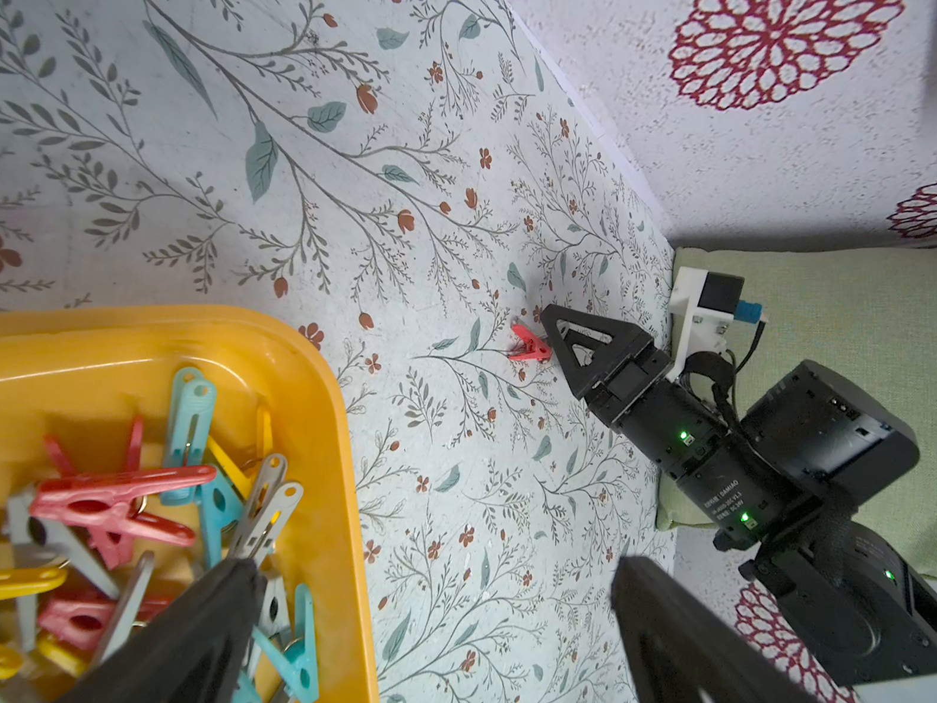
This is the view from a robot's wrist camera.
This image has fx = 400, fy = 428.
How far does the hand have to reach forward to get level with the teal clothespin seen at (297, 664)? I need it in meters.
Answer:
Roughly 0.050 m
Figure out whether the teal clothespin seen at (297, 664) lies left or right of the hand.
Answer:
Left
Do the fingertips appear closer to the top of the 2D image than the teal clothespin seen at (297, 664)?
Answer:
Yes
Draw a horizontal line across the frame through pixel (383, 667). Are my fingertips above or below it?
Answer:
Above
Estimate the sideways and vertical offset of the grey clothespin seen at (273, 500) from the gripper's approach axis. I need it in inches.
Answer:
Left by 3.1 in and down by 2.0 in
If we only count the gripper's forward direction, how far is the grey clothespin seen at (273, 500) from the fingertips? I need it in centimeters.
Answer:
Roughly 7.1 cm
